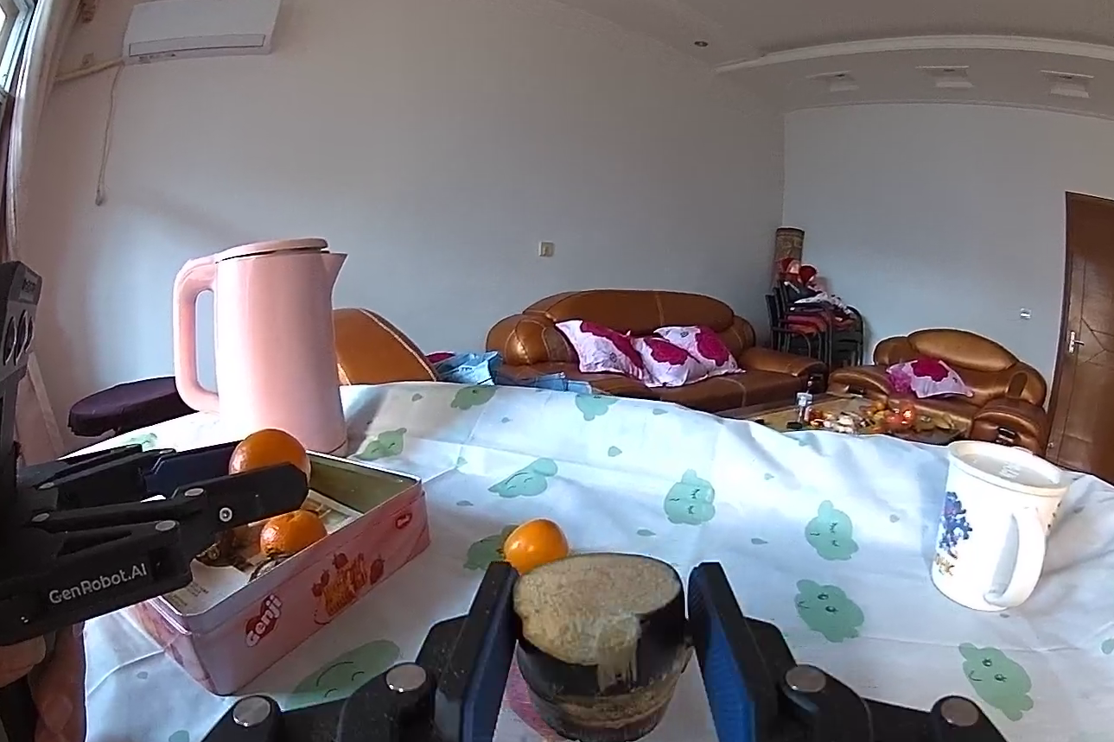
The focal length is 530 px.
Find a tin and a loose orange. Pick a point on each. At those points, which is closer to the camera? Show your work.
Tin: at (308, 605), depth ≈ 24.6 cm
Loose orange: at (536, 542), depth ≈ 32.1 cm
Depths: 24.6 < 32.1
Answer: tin
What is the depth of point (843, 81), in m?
3.227
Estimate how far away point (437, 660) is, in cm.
8.1
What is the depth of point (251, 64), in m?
1.655
